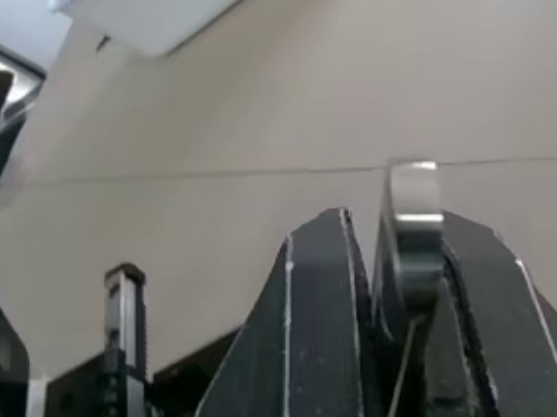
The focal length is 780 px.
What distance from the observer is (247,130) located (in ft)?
1.462

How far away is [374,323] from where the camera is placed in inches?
2.83

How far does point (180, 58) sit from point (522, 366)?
522 millimetres

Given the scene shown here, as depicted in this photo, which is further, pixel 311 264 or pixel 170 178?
pixel 170 178

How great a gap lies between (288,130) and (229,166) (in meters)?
0.047

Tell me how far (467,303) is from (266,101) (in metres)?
0.379

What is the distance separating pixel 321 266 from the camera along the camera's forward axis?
0.077 m

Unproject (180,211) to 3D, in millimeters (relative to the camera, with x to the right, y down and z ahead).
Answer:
(-57, 2, 460)

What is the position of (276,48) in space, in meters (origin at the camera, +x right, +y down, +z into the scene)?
(-0.001, -0.096, 0.464)

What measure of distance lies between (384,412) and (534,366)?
0.014 meters

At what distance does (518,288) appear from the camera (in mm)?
74

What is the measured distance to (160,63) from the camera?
58.6cm

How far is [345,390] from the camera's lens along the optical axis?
63 mm

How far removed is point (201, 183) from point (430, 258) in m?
0.395

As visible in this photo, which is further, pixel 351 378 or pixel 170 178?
pixel 170 178

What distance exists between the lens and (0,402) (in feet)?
0.729

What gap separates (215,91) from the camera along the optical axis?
0.497 metres

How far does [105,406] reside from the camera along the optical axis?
0.237 metres

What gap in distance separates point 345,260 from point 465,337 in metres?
0.014

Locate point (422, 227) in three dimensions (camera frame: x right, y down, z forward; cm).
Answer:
(1.2, 0.2, 6.5)
